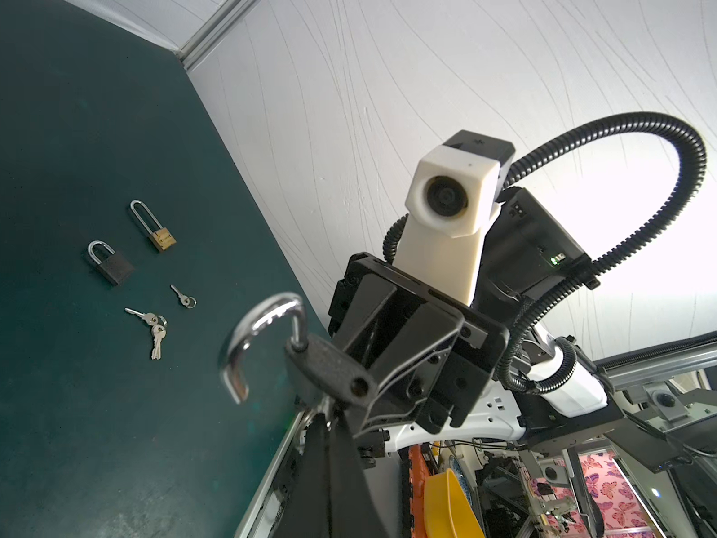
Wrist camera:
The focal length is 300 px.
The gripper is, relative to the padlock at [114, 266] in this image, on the right.
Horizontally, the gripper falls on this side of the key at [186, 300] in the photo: right
